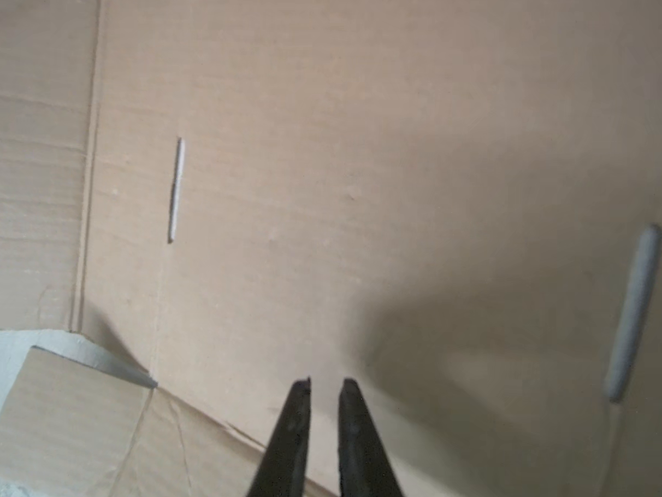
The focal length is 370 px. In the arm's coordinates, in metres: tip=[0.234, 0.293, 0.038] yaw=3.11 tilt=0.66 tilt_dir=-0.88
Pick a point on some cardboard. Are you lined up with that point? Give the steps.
Cardboard: pixel (372, 128)
Spot straight below the gripper: (354, 369)
Gap right in the image ≈ 0.007 m
Gap up in the image ≈ 0.070 m
Image right, in the arm's axes = (cos(yaw), sin(yaw)) = (cos(3.11), sin(3.11)) = (-1.000, 0.032)
Image up, in the arm's axes = (-sin(yaw), cos(yaw)) = (-0.032, -1.000)
Move = gap right · image right + gap up · image up = 0.007 · (-1.000, 0.032) + 0.070 · (-0.032, -1.000) = (-0.009, -0.070) m
Goal = tip + move = (0.234, 0.293) + (-0.009, -0.070) = (0.225, 0.223) m
Length of the move = √((-0.009)² + (-0.070)²) = 0.071 m
Lined up (within 0.02 m)? 0.071 ≥ 0.02, so no
